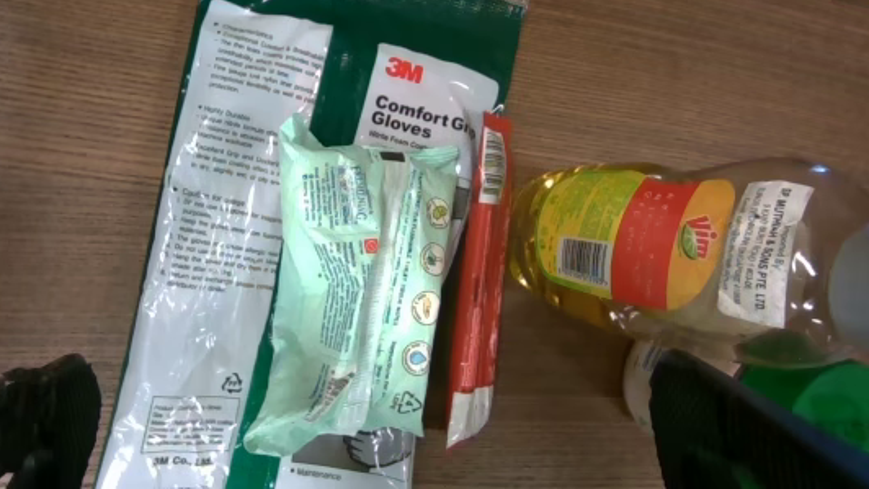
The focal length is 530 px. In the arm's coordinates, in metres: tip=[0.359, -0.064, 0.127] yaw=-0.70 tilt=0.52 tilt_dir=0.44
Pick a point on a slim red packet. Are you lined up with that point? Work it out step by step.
Slim red packet: at (477, 318)
Spot straight below the gripper: (309, 289)
Offset right in the picture ~ 0.075 m
Offset up in the picture ~ -0.018 m
Picture right, in the arm's axes = (cos(yaw), sin(yaw)) = (cos(-0.70), sin(-0.70)) = (0.765, -0.644)
Picture up, in the arm's axes = (-sin(yaw), cos(yaw)) = (0.644, 0.765)
Move = offset right * picture right + offset up * picture up = 0.075 * (0.765, -0.644) + (-0.018) * (0.644, 0.765) = (0.046, -0.062) m
New position = tip + move = (0.359, -0.064) + (0.046, -0.062) = (0.405, -0.126) m
Distance to move = sqrt(0.046**2 + (-0.062)**2) = 0.077 m
Lined up (within 0.02 m)? 0.077 >= 0.02, so no
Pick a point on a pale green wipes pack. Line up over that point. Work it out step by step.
Pale green wipes pack: at (368, 195)
Spot straight below the gripper: (309, 289)
Offset right in the picture ~ 0.020 m
Offset up in the picture ~ 0.035 m
Picture right, in the arm's axes = (cos(yaw), sin(yaw)) = (cos(-0.70), sin(-0.70)) = (0.765, -0.644)
Picture up, in the arm's axes = (-sin(yaw), cos(yaw)) = (0.644, 0.765)
Move = offset right * picture right + offset up * picture up = 0.020 * (0.765, -0.644) + 0.035 * (0.644, 0.765) = (0.038, 0.014) m
New position = tip + move = (0.359, -0.064) + (0.038, 0.014) = (0.397, -0.050) m
Distance to move = sqrt(0.038**2 + 0.014**2) = 0.040 m
Already lined up (within 0.02 m)? 0.040 >= 0.02, so no
